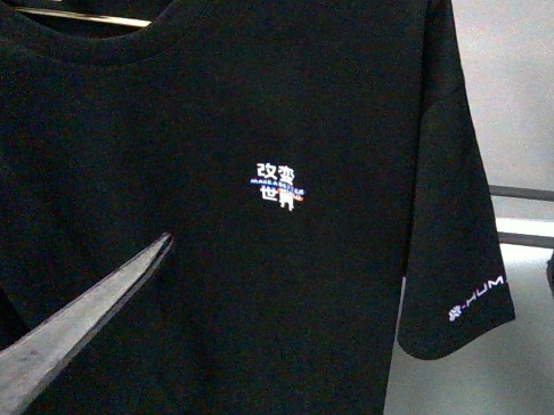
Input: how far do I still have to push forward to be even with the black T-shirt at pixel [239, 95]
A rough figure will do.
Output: Roughly 8 in.
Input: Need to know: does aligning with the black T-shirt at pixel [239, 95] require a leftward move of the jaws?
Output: Yes
